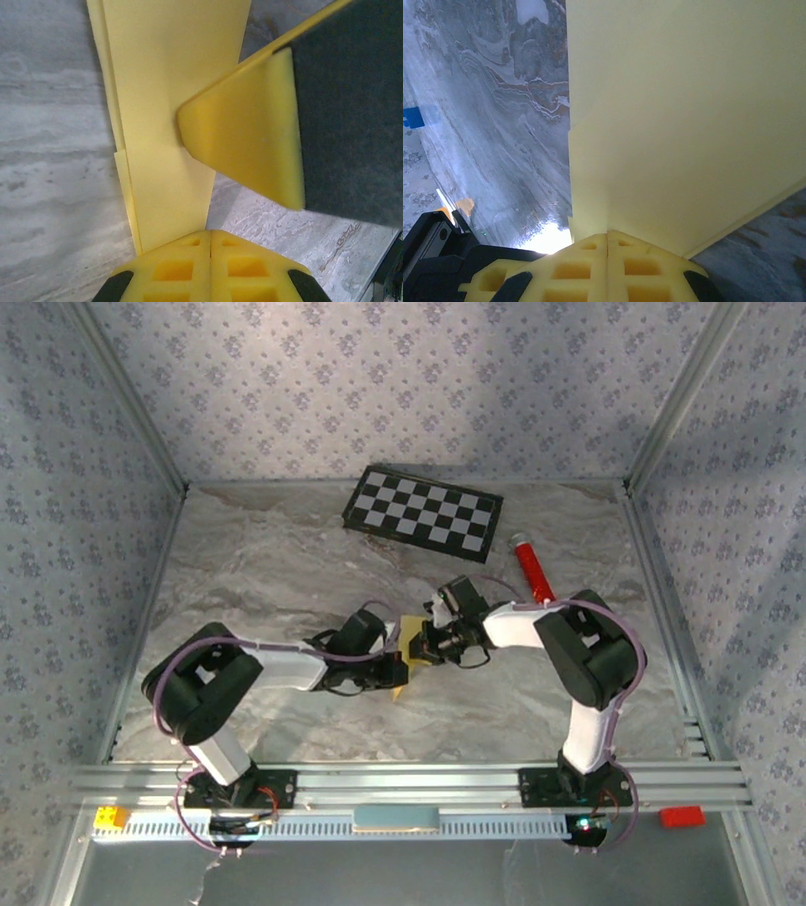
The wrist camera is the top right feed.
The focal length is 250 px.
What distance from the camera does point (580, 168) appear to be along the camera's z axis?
9.5cm

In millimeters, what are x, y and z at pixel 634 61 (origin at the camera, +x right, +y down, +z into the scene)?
(7, -23, 61)

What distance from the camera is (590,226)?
102 mm

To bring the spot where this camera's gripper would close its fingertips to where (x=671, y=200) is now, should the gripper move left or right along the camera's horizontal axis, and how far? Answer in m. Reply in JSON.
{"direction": "right", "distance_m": 0.017}

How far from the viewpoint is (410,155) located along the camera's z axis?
0.562 m

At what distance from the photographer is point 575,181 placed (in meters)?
0.101

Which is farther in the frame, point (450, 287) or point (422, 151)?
point (422, 151)

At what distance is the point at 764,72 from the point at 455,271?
5.14 inches

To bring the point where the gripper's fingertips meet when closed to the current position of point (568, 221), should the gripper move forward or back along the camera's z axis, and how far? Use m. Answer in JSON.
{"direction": "forward", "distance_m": 0.025}

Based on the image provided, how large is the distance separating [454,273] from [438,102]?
0.215m

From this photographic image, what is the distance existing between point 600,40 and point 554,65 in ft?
0.083

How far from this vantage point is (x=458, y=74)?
0.568 feet

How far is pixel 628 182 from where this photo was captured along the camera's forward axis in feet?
0.254

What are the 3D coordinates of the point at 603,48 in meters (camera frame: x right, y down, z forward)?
(-0.001, -0.028, 0.068)

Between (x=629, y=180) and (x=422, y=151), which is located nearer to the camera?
(x=629, y=180)

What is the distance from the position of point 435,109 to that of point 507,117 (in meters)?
0.214

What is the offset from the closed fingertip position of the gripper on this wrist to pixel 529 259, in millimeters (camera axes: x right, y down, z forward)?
(-38, 17, 25)

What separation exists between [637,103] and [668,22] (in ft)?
0.067

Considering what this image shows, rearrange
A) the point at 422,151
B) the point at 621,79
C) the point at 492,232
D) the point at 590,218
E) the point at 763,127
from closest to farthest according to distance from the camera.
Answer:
the point at 763,127, the point at 621,79, the point at 590,218, the point at 492,232, the point at 422,151

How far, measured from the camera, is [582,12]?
6.9cm

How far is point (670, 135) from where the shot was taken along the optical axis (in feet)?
0.199

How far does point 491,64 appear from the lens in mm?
126

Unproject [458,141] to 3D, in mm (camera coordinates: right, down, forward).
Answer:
(-148, -9, 246)

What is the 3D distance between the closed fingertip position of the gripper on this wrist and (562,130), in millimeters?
47

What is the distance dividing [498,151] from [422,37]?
0.146 meters

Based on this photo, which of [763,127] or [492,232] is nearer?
[763,127]

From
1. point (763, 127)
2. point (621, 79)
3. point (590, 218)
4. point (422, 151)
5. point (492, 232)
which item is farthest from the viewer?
point (422, 151)
